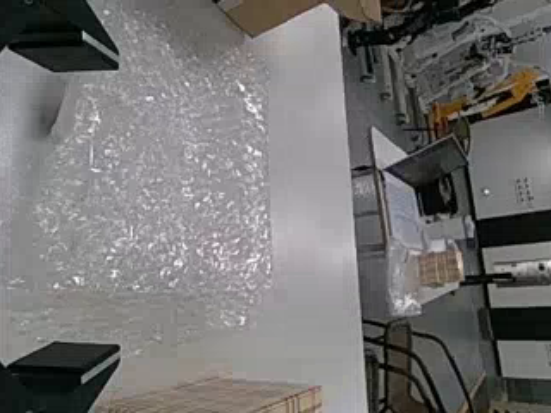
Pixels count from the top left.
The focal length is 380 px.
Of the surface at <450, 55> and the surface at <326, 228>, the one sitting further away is the surface at <450, 55>.
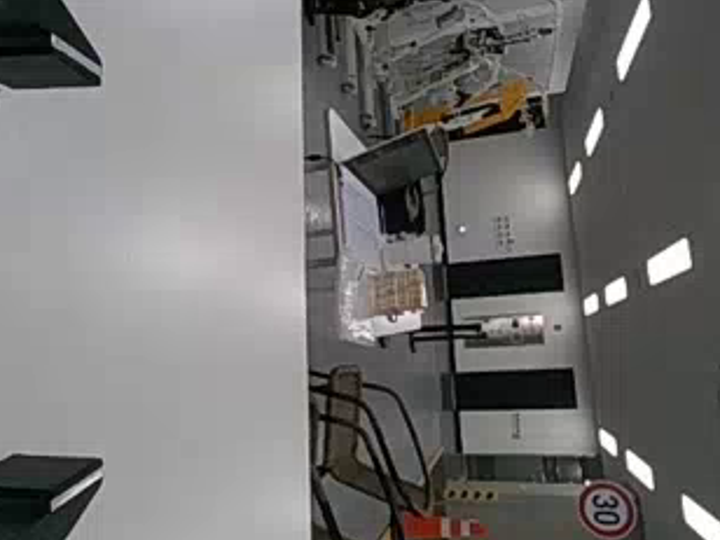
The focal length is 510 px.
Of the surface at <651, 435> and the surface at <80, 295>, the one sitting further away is the surface at <651, 435>.
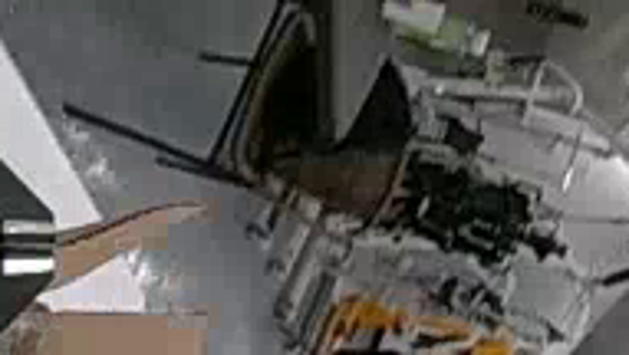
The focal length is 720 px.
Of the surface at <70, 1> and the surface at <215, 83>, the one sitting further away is the surface at <215, 83>.
